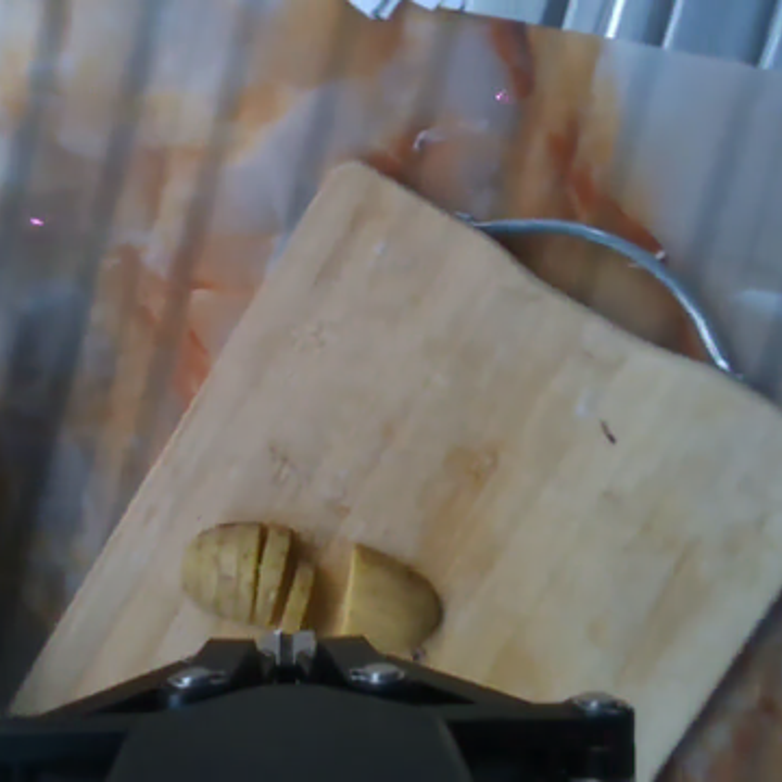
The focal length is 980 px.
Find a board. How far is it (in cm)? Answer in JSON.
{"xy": [433, 420], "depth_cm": 38.5}
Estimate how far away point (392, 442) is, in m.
0.39
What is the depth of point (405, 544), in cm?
39.0
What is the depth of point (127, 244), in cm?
40.4
